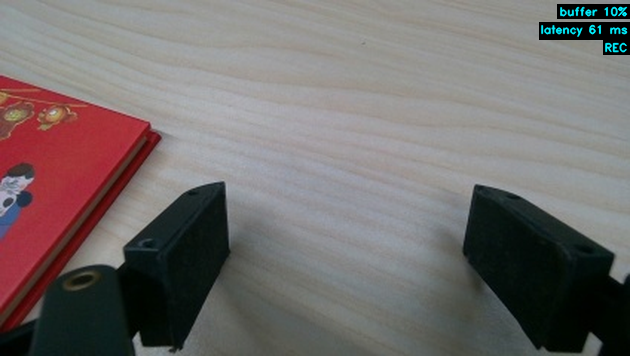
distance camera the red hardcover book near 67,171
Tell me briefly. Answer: It's 103 millimeters away.
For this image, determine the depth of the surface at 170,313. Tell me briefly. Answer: Depth: 61 millimeters.
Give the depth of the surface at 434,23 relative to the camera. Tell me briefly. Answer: Estimated at 159 millimeters.
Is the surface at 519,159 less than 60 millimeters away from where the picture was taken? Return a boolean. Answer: False
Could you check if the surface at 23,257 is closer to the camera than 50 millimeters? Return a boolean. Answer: False
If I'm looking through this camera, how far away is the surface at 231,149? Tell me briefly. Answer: Roughly 121 millimeters.
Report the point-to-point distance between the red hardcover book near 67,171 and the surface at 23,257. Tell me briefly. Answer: The distance is about 28 millimeters.
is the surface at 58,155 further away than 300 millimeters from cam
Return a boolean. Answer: False
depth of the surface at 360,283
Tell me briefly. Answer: It's about 97 millimeters away.
